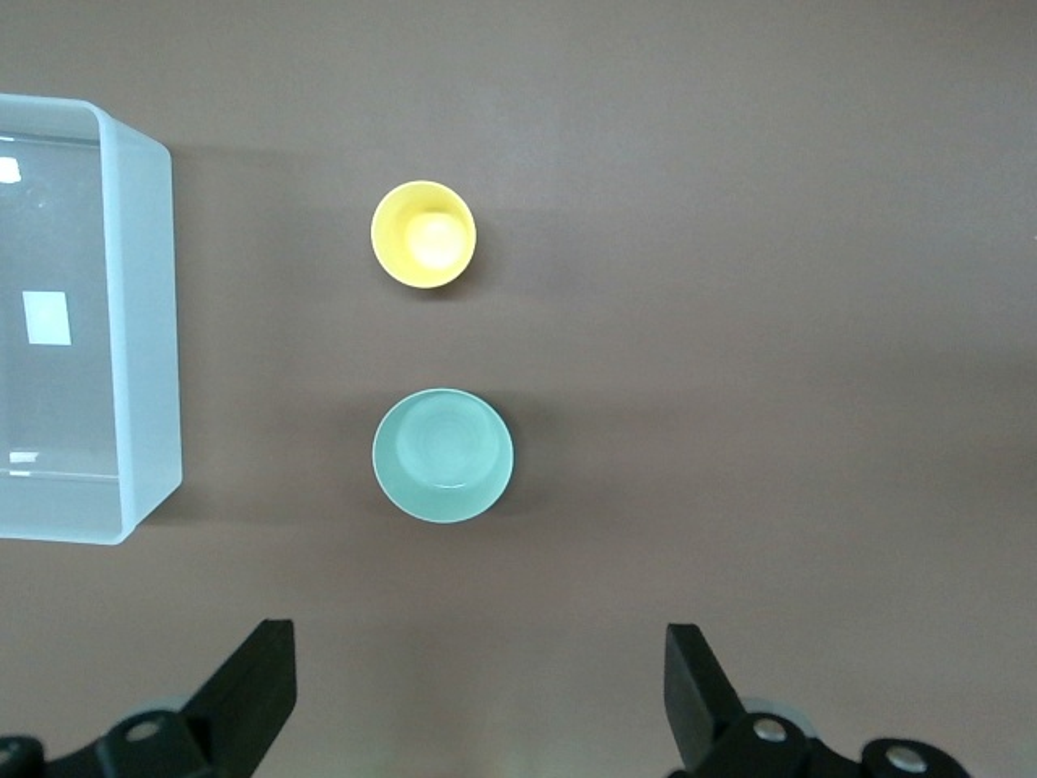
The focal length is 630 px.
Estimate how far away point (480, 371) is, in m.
0.571
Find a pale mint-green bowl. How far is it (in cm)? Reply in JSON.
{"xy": [443, 456], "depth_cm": 58.7}
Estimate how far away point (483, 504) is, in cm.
56.0
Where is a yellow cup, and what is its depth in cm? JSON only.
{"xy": [423, 237], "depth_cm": 54.0}
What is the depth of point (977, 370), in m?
0.582
